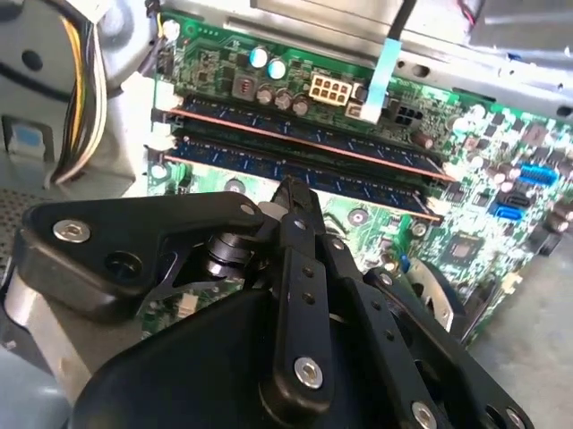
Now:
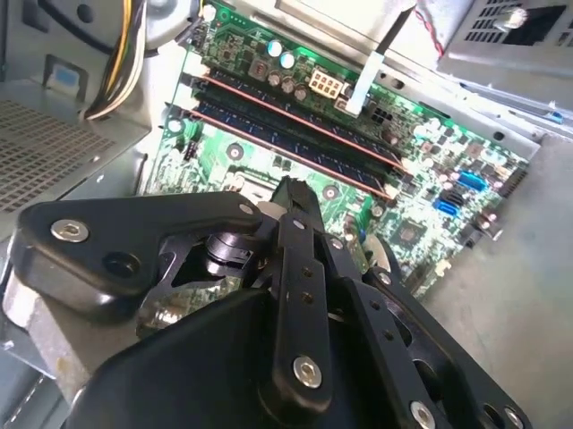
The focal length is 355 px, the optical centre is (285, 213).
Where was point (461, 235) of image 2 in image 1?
[530, 241]
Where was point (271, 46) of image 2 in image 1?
[254, 56]
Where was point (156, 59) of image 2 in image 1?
[122, 97]
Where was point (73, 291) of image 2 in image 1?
moved
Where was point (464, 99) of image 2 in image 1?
[511, 73]
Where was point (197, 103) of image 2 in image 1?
[175, 142]
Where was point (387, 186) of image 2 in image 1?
[427, 199]
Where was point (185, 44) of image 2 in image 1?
[151, 73]
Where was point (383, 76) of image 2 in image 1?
[401, 65]
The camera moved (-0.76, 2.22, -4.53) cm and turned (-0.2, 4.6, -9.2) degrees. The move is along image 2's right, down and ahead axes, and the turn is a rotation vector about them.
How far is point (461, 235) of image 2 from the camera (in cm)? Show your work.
Same point in image 1: (530, 241)
Lens distortion: small
Corrected for the turn = (530, 241) rotated by (0.2, -4.6, 9.2) degrees = (483, 273)
Disparity in y = 273 − 235 = 38 px
Pixels from centre = 273 − 213 = 60 px
Depth = (focal length × move down − pixels from centre × move ahead) / disparity = (355 × 2.22 − 60 × (-4.53)) / 38 = (788.1 − (-271.8)) / 38 = 1059.9 / 38 = 27.9 cm
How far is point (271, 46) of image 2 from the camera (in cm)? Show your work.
Same point in image 1: (254, 56)
Lens distortion: small
Corrected for the turn = (254, 56) rotated by (0.2, -4.6, 9.2) degrees = (251, 48)
Disparity in x = 251 − 271 = -20 px
Pixels from centre = 251 − 285 = -34 px
Depth = (focal length × move right − pixels from centre × move ahead) / disparity = (355 × (-0.76) − (-34) × (-4.53)) / (-20) = (-269.8 − 154.02) / (-20) = -423.82 / (-20) = 21.2 cm
